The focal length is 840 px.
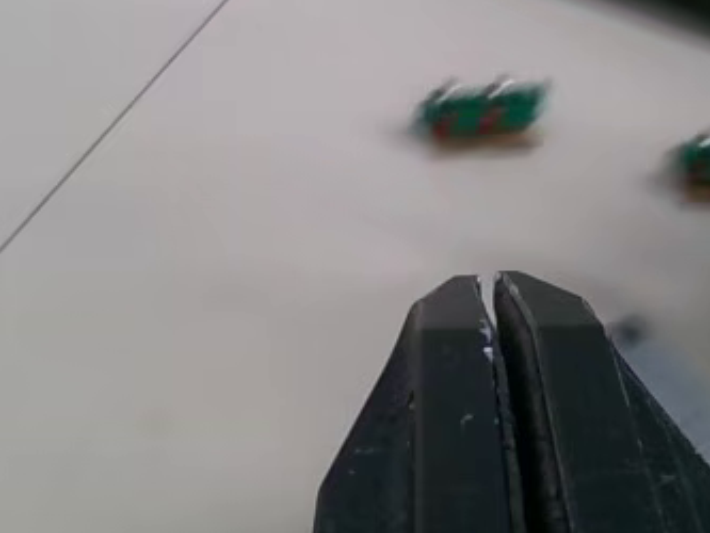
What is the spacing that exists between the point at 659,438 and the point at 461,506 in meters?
0.018

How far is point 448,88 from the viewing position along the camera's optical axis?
30.7 centimetres

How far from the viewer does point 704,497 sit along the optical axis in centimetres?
6.2

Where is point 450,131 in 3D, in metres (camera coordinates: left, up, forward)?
(-0.035, 0.050, 0.308)

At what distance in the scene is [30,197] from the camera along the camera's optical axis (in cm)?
28.3

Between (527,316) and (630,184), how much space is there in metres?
0.249

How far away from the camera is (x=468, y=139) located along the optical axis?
1.024 feet

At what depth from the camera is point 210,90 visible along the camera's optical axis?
31.9 cm

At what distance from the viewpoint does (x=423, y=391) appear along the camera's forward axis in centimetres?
7.0

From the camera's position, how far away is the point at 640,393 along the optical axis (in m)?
0.070

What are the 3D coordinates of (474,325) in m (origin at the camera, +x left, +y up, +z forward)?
(-0.011, -0.005, 0.078)

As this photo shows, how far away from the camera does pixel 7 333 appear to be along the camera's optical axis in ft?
0.826

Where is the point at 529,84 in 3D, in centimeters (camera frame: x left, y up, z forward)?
(-6.6, 6.9, 31.2)

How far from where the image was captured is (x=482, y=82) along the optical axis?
33.3cm
